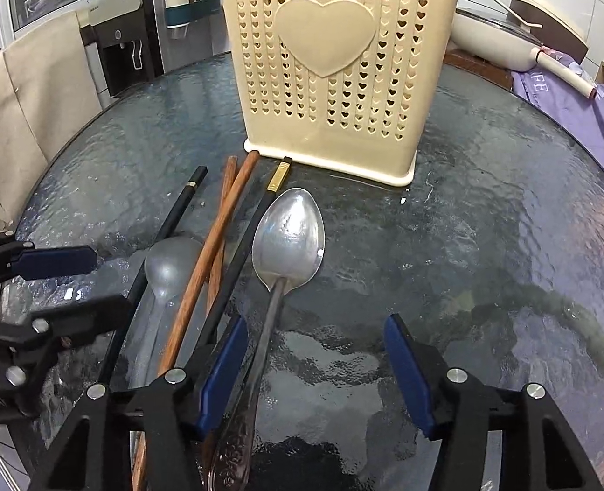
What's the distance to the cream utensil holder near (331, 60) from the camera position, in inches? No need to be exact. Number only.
5

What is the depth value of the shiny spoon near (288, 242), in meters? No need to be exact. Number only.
0.14

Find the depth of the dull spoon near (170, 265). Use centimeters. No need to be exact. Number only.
14

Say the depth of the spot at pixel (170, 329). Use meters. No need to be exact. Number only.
0.12

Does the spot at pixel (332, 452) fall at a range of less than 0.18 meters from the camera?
Yes

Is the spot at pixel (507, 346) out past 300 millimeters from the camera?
No

